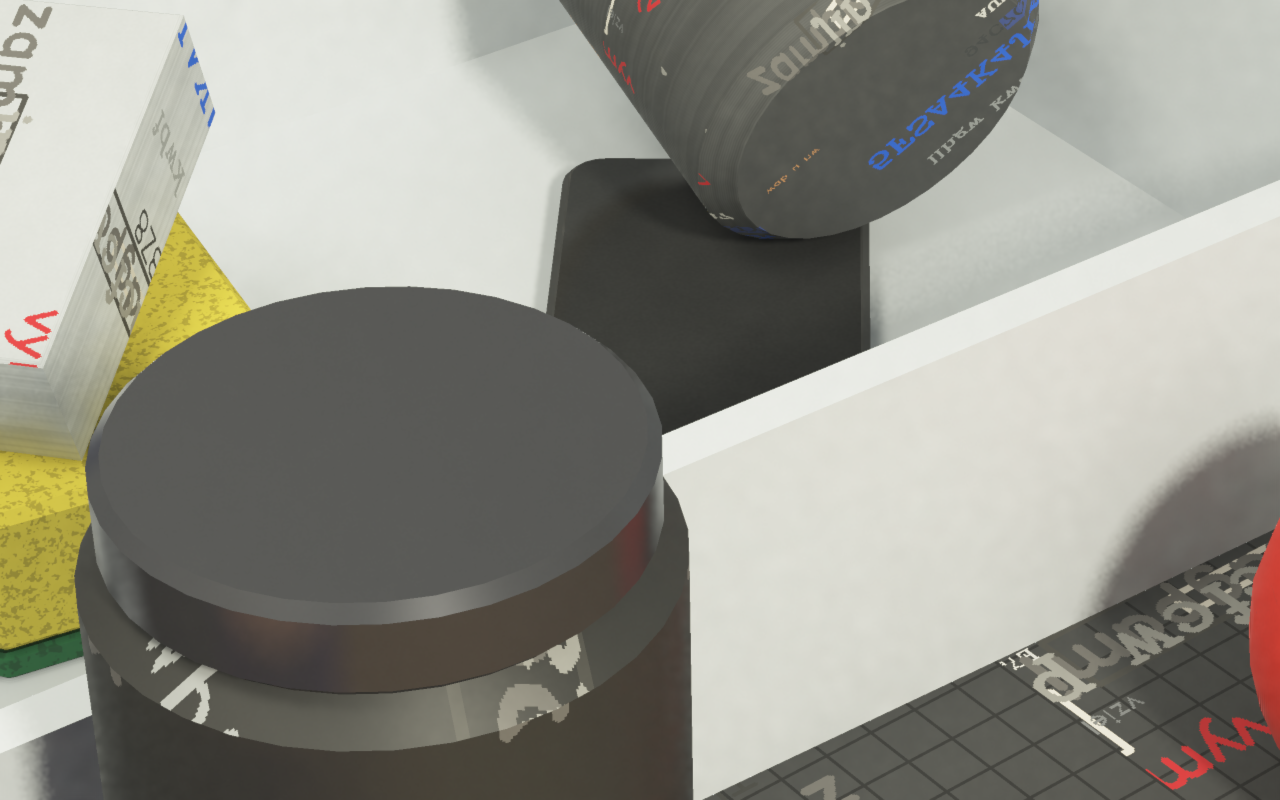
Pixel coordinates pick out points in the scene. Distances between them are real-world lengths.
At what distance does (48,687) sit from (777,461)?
0.15 metres

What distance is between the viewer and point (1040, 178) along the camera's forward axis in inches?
32.13

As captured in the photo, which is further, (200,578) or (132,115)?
(132,115)

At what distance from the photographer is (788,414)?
615 mm

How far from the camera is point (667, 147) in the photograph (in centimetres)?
75.5

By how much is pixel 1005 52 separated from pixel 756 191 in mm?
61

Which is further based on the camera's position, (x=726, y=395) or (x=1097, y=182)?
(x=1097, y=182)

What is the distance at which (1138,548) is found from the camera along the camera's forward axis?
68.7 centimetres

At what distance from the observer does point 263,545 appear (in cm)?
46.8

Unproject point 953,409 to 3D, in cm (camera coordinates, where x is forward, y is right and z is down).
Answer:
(63.7, 5.6, 0.2)

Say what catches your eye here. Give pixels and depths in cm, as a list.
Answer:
- jar [386, 562]: 46.4 cm

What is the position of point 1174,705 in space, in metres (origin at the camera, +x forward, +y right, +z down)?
(0.666, 0.099, 0.057)

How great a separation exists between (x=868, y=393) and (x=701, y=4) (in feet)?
0.45

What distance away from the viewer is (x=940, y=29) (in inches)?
28.96

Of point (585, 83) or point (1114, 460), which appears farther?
point (585, 83)

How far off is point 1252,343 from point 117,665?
27.6cm

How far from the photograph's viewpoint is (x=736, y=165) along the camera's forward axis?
736 millimetres

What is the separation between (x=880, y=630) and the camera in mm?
654
